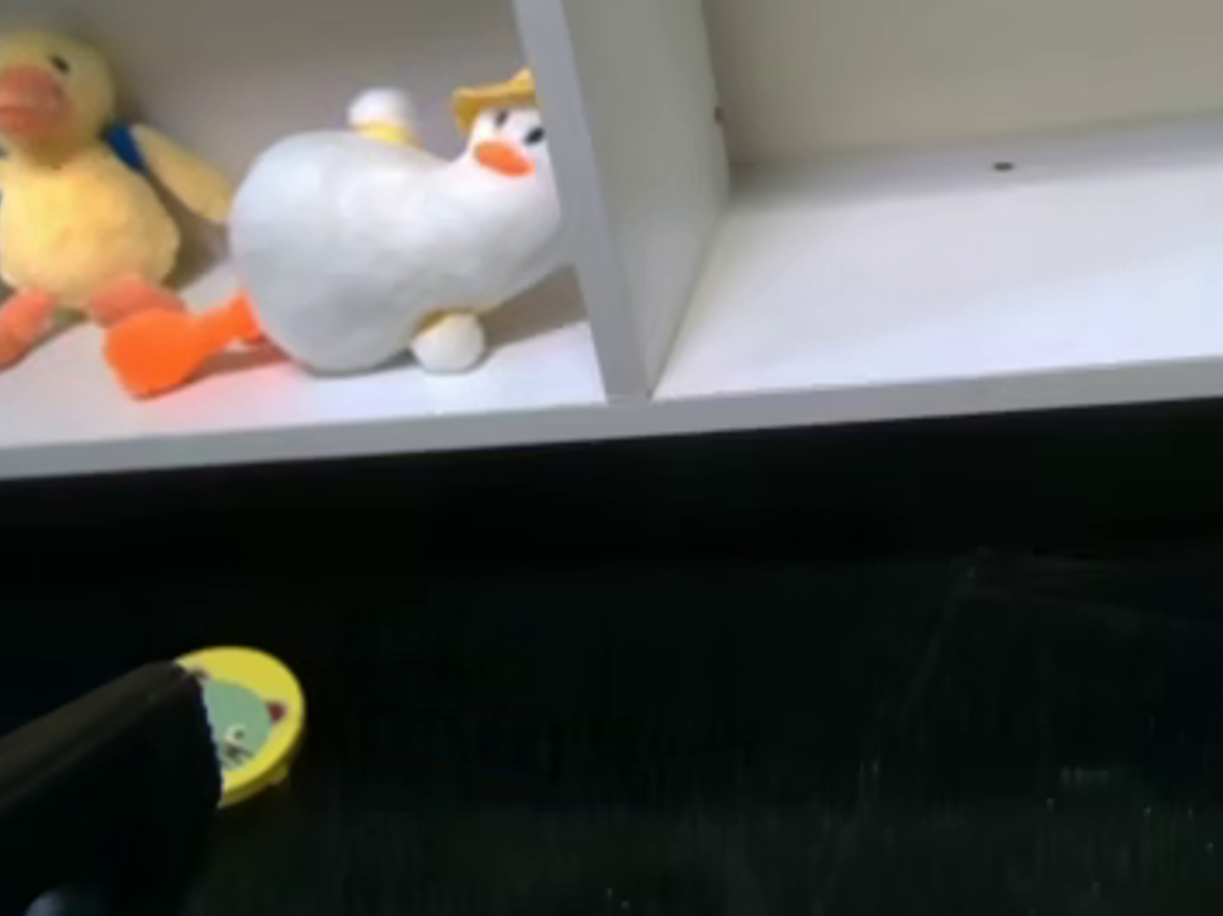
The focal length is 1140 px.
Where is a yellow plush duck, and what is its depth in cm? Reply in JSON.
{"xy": [84, 233], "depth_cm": 42.5}
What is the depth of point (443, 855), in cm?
30.4
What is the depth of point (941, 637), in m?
0.35
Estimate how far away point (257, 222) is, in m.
0.35
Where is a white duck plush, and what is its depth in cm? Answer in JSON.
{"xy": [392, 240], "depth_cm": 34.2}
